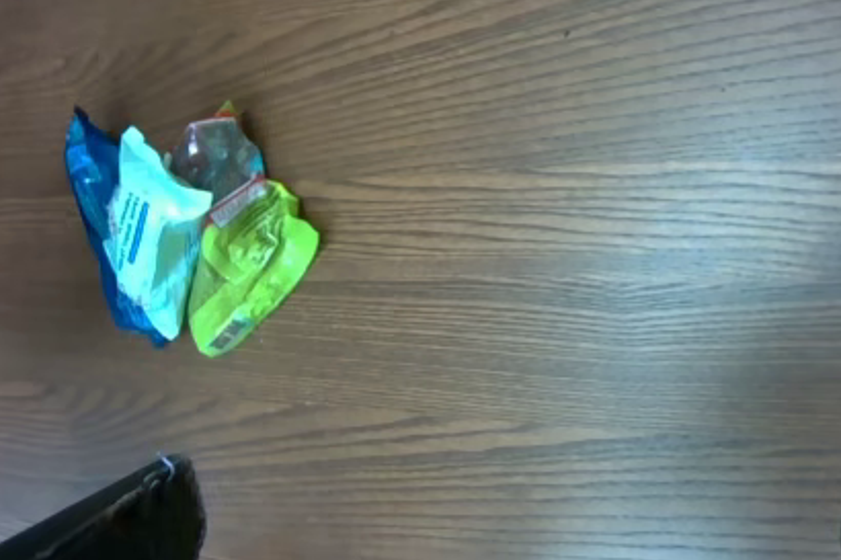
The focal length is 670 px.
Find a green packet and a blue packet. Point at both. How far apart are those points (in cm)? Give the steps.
Green packet: at (259, 243), depth ≈ 46.0 cm
Blue packet: at (89, 148), depth ≈ 50.4 cm
Gap in the image plane ≈ 16.6 cm
Depth gap = 50.4 − 46.0 = 4.4 cm
Distance = √(gap in the image plane² + depth gap²) = √(16.6² + 4.4²) = 17.2 cm
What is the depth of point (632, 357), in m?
0.41
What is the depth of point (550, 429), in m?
0.42
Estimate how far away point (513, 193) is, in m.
0.44
